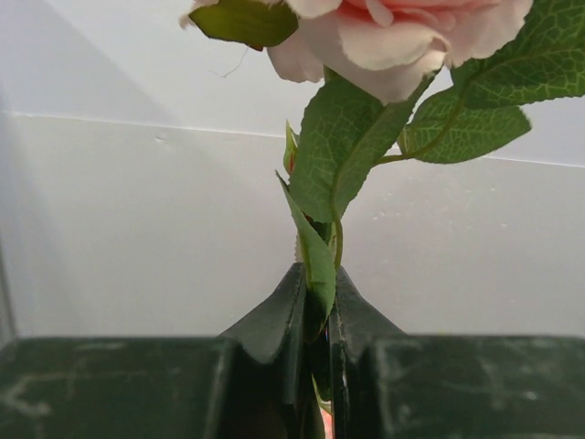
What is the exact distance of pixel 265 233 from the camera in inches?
28.41

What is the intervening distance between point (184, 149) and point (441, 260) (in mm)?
490

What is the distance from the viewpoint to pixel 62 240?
807mm

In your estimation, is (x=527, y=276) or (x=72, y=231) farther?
(x=72, y=231)

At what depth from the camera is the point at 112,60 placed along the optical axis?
0.693m

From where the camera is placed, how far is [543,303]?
25.90 inches

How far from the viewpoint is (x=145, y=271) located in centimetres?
79.0

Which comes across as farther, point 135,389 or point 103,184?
point 103,184

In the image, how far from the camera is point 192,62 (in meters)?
0.669

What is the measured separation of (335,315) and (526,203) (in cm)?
65.1

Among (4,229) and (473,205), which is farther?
(4,229)

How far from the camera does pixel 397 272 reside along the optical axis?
69.5 cm

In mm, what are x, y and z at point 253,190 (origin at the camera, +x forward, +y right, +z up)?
(705, -67, 50)

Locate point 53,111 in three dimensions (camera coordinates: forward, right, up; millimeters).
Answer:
(736, -424, 193)

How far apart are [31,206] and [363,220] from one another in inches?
25.07

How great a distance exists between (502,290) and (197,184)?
1.875 ft

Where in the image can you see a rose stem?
(335, 243)

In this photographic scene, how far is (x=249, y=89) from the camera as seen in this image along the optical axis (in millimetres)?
663
